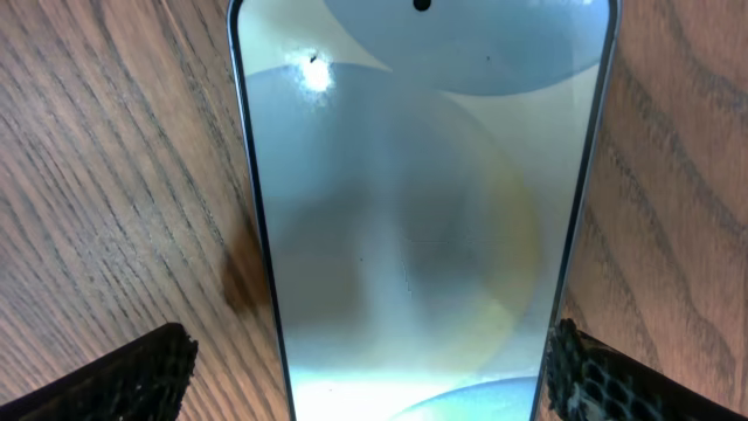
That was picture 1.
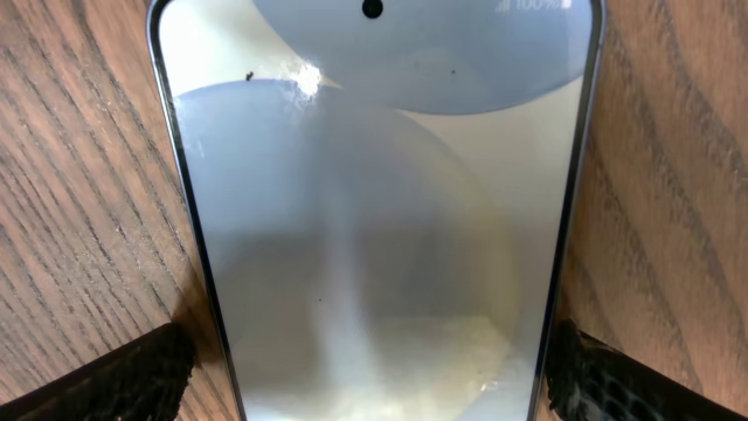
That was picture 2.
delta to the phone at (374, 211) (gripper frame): right: 1 millimeter, up: 37 millimeters, forward: 0 millimeters
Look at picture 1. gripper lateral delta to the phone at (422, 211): right: 11 millimeters
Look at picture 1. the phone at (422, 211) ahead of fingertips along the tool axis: 6 millimeters
